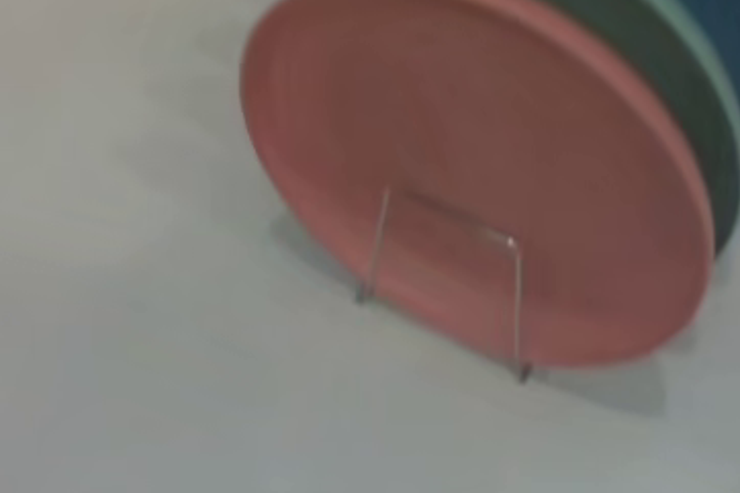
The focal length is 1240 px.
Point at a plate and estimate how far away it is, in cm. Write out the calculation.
Pixel: (469, 117)
Endpoints: (255, 29), (704, 290)
Apparent span = √((704 − 255)² + (290 − 29)²) = 519 px
Physical span ≈ 19.4 cm
Distance from the camera = focal length × physical span ÷ apparent span = 1240 × 19.4 ÷ 519 = 46.4 cm
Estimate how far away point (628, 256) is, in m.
0.480
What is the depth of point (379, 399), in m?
0.557
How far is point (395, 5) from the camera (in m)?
0.435
